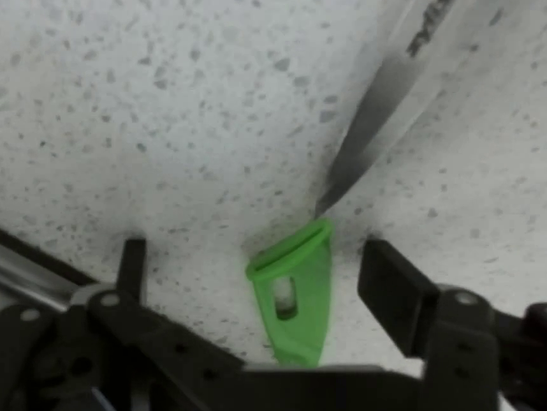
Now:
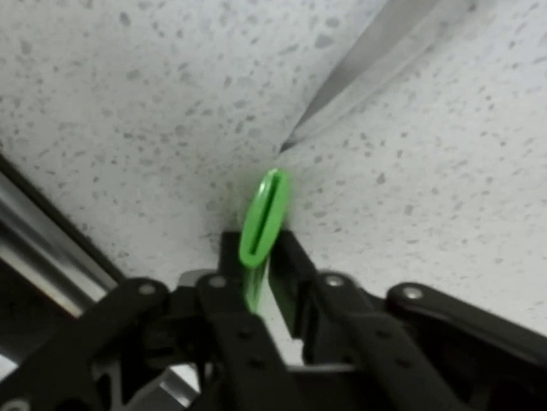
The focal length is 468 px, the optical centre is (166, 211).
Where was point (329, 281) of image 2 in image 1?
on the gripper
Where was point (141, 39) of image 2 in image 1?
[159, 157]
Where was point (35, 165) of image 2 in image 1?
[101, 269]
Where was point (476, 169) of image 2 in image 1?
[539, 182]
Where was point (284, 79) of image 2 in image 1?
[299, 155]
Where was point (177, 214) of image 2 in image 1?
[236, 281]
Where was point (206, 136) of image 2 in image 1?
[241, 216]
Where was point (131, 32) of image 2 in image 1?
[149, 155]
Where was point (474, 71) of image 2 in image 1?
[499, 100]
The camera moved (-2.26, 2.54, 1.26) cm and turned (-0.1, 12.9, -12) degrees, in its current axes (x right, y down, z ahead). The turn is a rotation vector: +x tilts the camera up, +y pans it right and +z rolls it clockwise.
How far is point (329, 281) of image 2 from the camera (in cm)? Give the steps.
Same point in image 1: it moves with the camera, so can't triangulate
Estimated depth: about 12.6 cm
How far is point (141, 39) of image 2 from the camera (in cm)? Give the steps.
Same point in image 1: (159, 157)
Lens distortion: small
Without the rotation = (159, 157) rotated by (0.1, -12.9, 12) degrees = (64, 143)
Disparity in y = 143 - 39 = 104 px
Pixels from centre = 143 - 211 = -68 px
Depth = (focal length * move down - pixels from centre * move ahead) / disparity = (468 * 2.54 - (-68) * 1.26) / 104 = (1188.72 - (-85.68)) / 104 = 1274.4 / 104 = 12.3 cm
